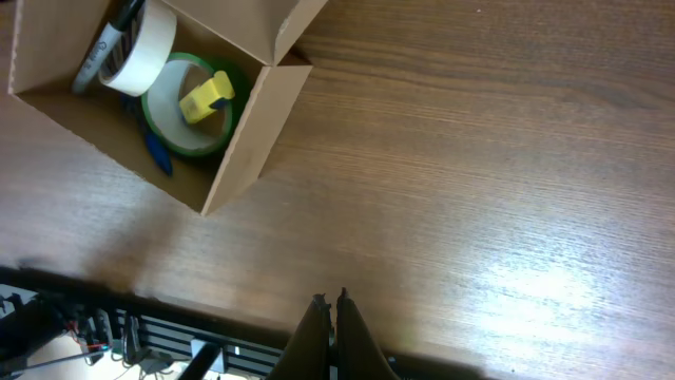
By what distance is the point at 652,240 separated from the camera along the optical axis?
11.81 inches

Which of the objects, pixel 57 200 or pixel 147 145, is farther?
pixel 57 200

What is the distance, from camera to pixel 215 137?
1.078 ft

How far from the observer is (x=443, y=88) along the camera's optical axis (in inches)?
11.66

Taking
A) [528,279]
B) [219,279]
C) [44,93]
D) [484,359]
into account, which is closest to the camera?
[44,93]

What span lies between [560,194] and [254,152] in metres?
0.274

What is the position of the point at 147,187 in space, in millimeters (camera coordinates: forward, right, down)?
(405, -223, -2)

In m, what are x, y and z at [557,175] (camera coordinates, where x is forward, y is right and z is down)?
(0.299, 0.197, -0.012)

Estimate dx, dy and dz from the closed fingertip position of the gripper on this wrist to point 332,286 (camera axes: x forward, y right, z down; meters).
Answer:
(0.299, -0.002, 0.077)

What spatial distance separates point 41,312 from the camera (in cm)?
46.1

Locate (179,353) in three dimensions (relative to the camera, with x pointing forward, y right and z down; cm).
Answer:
(46.3, -21.1, 22.3)

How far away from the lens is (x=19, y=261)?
0.507 m

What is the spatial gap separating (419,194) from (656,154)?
192 mm

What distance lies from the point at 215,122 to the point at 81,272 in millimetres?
346

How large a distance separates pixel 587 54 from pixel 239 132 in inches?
10.72

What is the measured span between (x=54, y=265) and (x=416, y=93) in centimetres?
55.1

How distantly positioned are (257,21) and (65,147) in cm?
35.1

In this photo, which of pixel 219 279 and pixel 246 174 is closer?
pixel 246 174

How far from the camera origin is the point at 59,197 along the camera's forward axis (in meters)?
0.444

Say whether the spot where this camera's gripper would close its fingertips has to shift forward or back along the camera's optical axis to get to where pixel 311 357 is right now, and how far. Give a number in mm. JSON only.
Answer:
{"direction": "back", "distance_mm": 33}

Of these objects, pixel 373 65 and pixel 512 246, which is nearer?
pixel 373 65

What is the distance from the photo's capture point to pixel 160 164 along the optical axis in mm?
297

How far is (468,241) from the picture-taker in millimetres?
338

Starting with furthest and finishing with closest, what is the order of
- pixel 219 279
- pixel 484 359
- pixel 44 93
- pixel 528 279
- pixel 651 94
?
pixel 219 279 → pixel 484 359 → pixel 528 279 → pixel 44 93 → pixel 651 94

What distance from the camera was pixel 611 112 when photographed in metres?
0.274

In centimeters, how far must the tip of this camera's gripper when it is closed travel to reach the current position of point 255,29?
17.8

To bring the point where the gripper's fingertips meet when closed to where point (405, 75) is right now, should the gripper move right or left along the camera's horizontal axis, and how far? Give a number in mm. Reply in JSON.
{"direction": "right", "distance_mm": 63}
